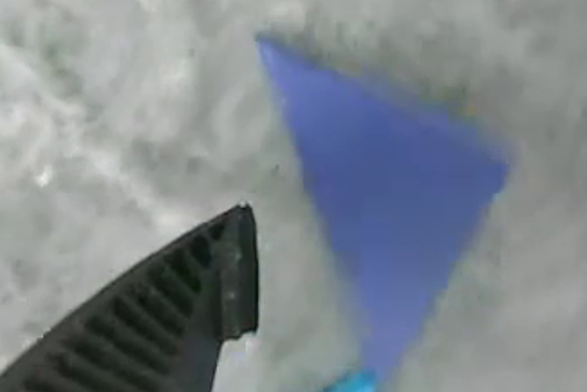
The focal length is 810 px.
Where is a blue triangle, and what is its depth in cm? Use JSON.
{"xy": [401, 177], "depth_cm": 13.8}
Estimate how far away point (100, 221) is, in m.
0.14
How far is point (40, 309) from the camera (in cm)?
14.8
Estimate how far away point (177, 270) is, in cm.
11.5
